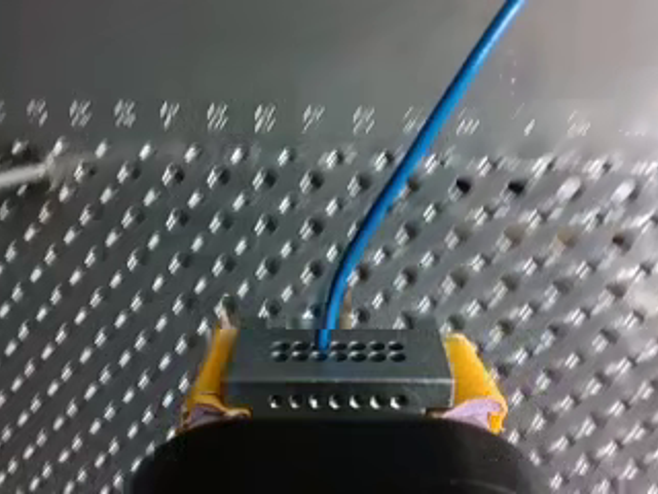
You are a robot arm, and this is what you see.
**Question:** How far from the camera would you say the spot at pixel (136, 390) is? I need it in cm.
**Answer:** 29.8 cm.

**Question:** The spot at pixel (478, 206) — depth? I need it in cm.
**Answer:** 24.5 cm.

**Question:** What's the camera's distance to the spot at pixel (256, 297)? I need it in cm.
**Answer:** 27.3 cm.

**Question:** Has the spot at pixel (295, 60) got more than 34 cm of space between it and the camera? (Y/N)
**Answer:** N.

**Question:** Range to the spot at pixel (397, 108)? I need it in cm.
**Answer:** 24.0 cm.

